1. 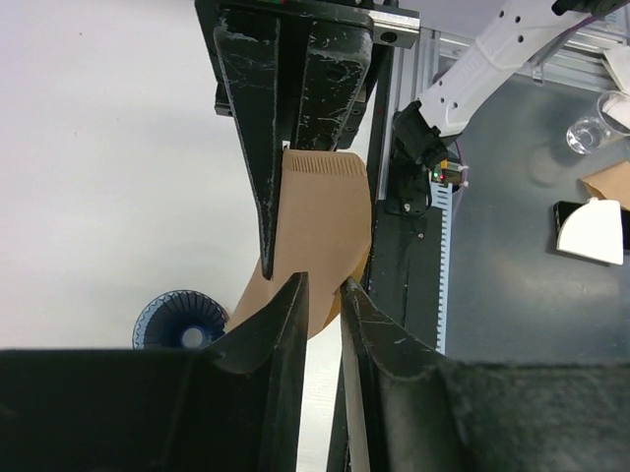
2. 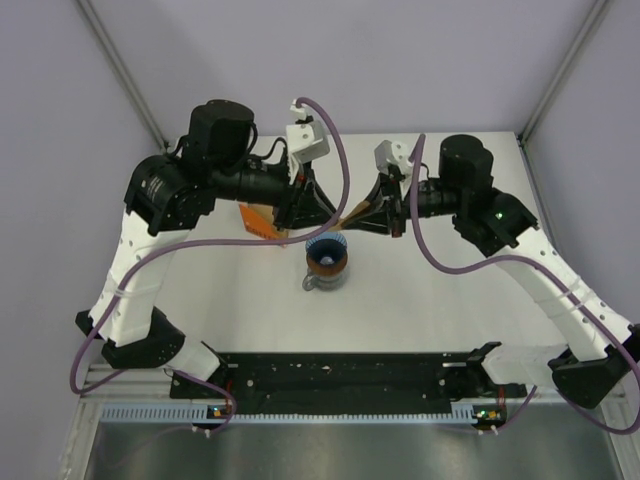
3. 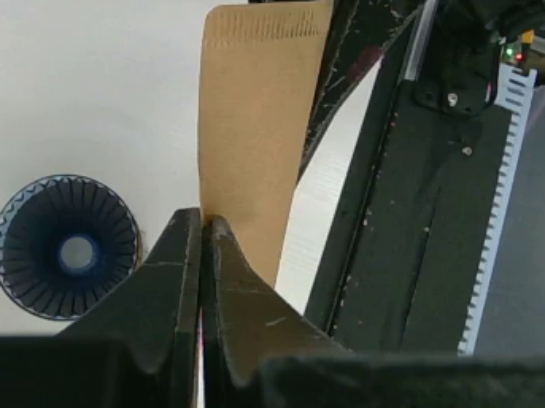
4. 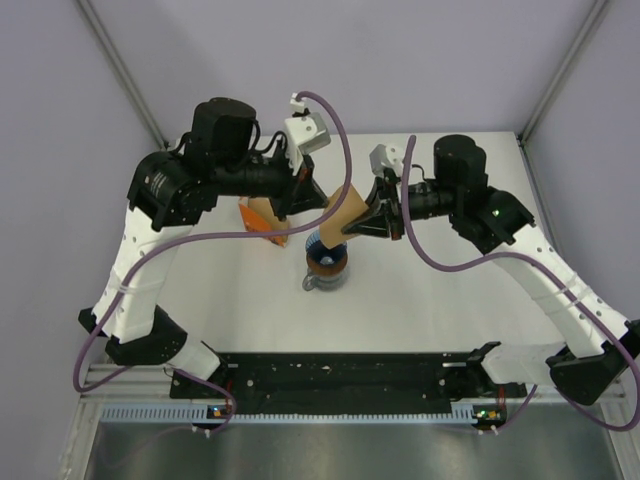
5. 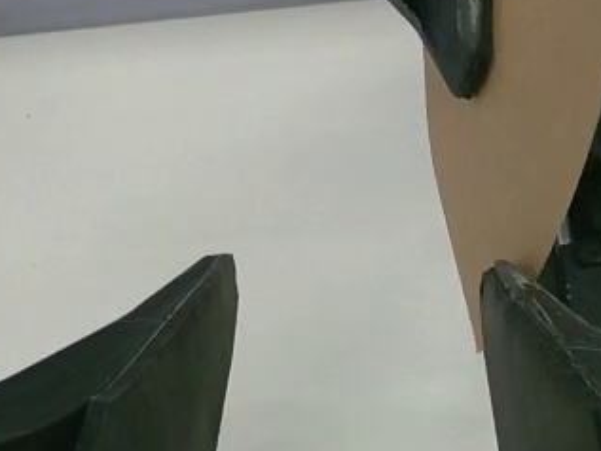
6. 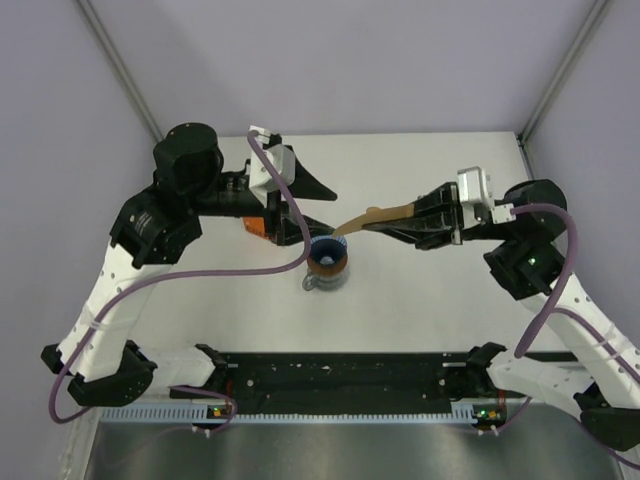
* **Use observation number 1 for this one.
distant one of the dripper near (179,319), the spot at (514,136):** the spot at (514,136)
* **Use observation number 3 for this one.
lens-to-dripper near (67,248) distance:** 0.466 metres
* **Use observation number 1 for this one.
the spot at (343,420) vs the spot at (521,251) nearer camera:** the spot at (343,420)
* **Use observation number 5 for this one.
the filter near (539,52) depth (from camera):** 0.126 metres
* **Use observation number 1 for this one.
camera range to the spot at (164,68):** 0.667 metres
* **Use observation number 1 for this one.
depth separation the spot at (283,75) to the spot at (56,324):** 0.379 metres
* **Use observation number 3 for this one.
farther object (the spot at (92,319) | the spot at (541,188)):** the spot at (541,188)
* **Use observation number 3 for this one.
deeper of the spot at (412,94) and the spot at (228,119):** the spot at (412,94)
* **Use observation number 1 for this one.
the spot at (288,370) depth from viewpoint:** 0.083 metres
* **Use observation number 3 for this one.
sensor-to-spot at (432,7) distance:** 0.642 metres
